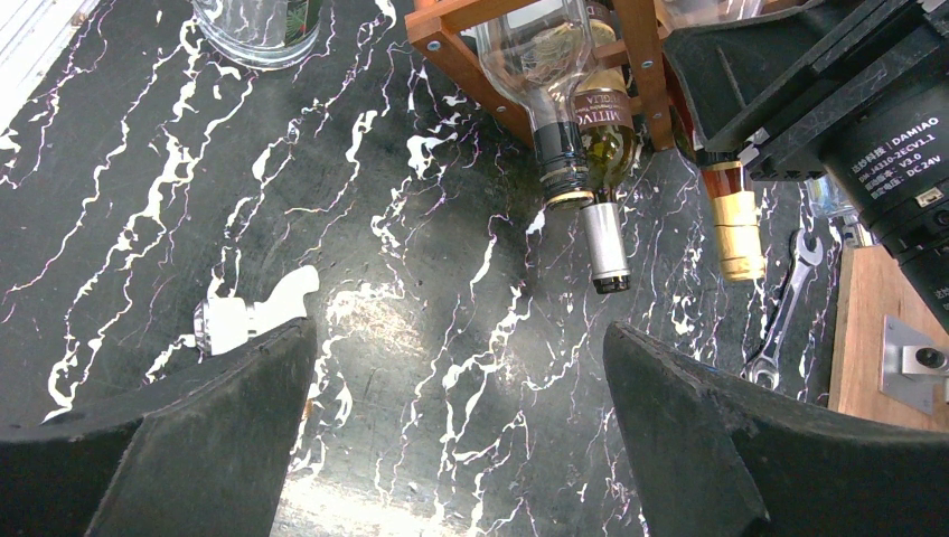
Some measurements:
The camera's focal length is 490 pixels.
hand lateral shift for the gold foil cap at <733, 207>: Right 19 cm
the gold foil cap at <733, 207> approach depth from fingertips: 17 cm
